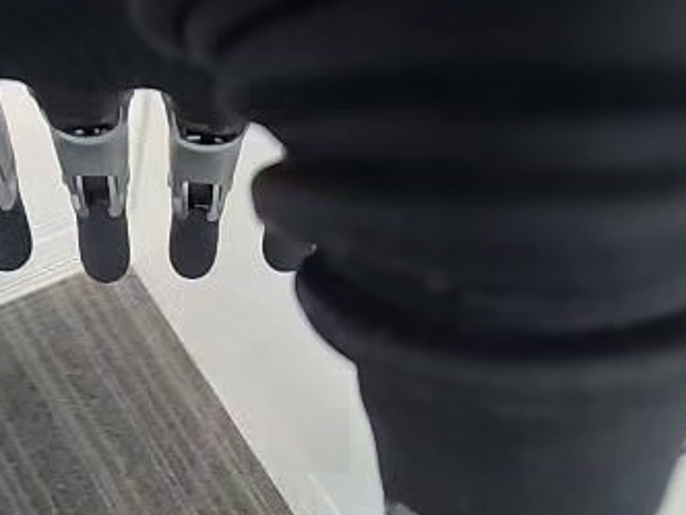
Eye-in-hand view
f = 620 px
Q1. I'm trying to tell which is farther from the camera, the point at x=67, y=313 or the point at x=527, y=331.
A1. Given the point at x=67, y=313 and the point at x=527, y=331, the farther one from the lens is the point at x=67, y=313.

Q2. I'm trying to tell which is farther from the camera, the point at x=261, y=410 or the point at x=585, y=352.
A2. Given the point at x=261, y=410 and the point at x=585, y=352, the farther one from the lens is the point at x=261, y=410.

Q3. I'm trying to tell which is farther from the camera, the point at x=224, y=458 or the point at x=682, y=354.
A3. Given the point at x=224, y=458 and the point at x=682, y=354, the farther one from the lens is the point at x=224, y=458.

